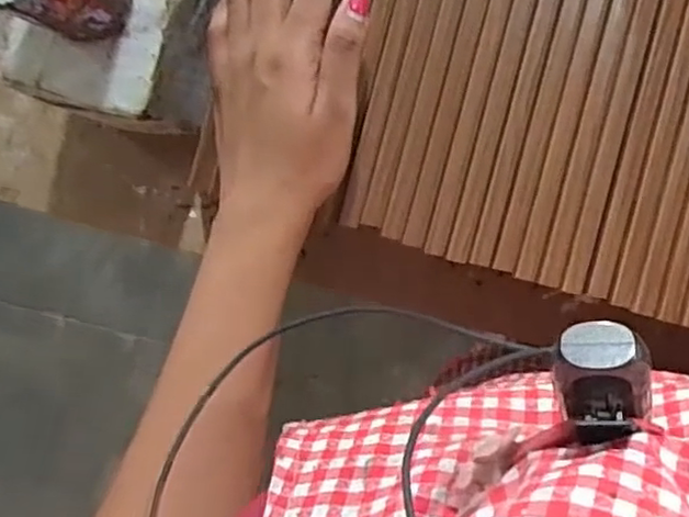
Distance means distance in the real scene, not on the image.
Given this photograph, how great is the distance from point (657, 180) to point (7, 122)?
0.519m

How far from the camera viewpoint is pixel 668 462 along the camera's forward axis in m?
0.180

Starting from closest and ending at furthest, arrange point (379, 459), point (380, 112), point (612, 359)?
1. point (612, 359)
2. point (379, 459)
3. point (380, 112)

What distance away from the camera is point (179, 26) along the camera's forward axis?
0.460 meters

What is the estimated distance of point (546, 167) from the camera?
1.240 feet

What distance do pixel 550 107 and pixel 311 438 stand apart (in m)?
0.231

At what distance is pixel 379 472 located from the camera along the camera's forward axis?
223 millimetres

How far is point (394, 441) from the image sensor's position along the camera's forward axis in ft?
0.769

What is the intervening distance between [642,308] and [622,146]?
0.091 metres

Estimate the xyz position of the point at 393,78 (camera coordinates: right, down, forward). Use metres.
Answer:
(0.029, -0.106, 0.399)

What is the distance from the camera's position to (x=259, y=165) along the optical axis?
381mm

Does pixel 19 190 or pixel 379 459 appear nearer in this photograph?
pixel 379 459

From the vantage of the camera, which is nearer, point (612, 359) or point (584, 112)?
point (612, 359)

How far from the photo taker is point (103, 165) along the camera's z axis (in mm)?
600

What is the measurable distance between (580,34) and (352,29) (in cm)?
12.9

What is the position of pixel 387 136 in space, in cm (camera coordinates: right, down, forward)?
(2.6, -7.2, 40.2)

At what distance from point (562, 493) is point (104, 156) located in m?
0.515

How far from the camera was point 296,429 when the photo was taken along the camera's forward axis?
0.850ft

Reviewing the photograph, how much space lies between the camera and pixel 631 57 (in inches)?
14.12

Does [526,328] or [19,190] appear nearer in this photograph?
[526,328]

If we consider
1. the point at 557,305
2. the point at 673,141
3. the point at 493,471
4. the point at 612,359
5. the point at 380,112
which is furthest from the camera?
the point at 557,305

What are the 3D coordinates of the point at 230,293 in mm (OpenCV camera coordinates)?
(-58, 17, 381)

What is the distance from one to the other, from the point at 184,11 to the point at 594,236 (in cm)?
29.8
